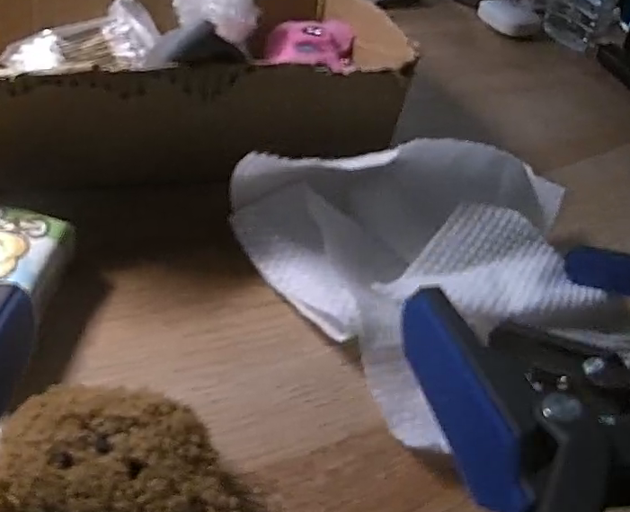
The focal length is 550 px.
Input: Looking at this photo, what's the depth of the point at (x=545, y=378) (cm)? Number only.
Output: 18.1
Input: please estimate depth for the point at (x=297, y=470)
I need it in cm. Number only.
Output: 17.8
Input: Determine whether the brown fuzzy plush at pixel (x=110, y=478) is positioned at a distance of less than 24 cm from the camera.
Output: yes
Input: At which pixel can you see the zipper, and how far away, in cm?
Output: not visible
